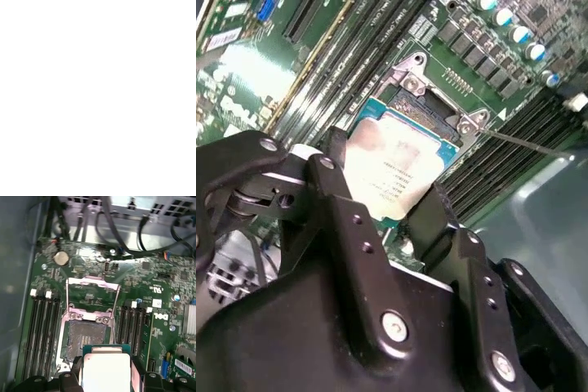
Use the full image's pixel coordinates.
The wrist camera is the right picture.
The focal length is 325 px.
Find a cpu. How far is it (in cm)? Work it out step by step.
Position in the image: (399, 167)
Endpoints: (347, 140), (427, 189)
Apparent size = sqrt((427 - 347)^2 + (189 - 140)^2) = 94 px
Real size ≈ 4.4 cm
Depth = focal length * real size / apparent size = 325 * 4.4 / 94 = 15.2 cm
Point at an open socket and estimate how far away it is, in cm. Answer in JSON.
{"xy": [428, 106], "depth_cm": 20.7}
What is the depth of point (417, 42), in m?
0.189
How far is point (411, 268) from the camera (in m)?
0.290
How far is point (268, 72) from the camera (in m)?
0.202
